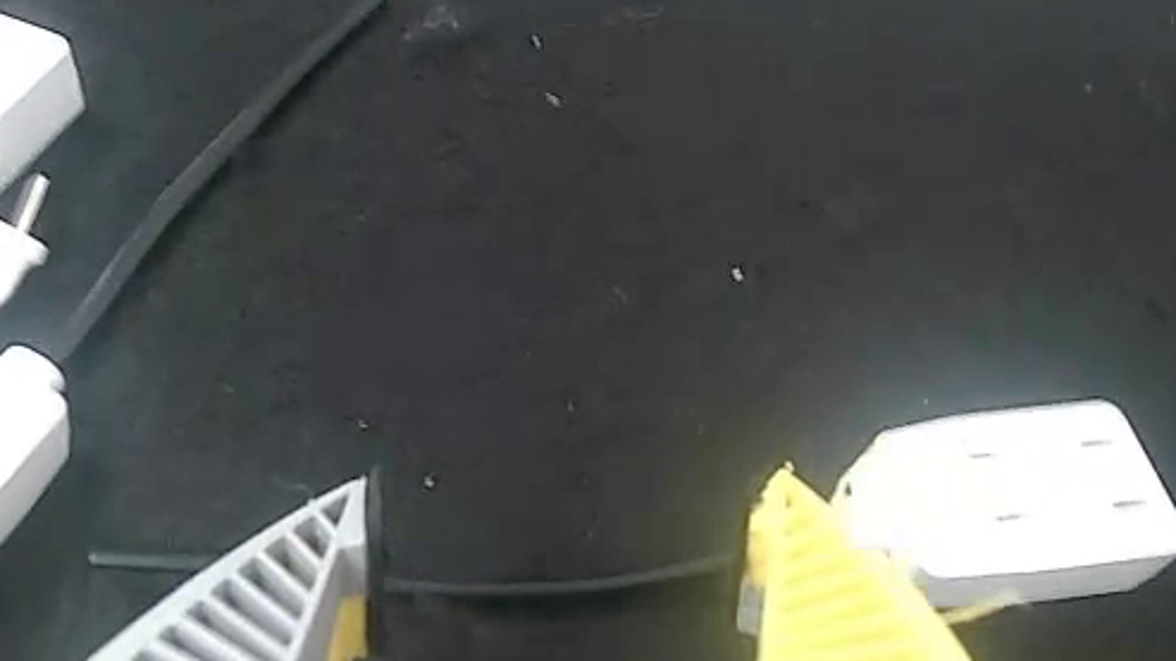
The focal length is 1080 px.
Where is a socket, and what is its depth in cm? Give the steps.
Location: (1010, 499)
Endpoints: (992, 411), (1027, 603)
Apparent size = √((1027 − 992)² + (603 − 411)²) = 195 px
Physical size ≈ 3.4 cm
Distance = focal length × physical size / apparent size = 1080 × 3.4 / 195 = 18.8 cm
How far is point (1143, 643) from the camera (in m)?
0.19
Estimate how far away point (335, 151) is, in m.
0.24
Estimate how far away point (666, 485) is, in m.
0.20
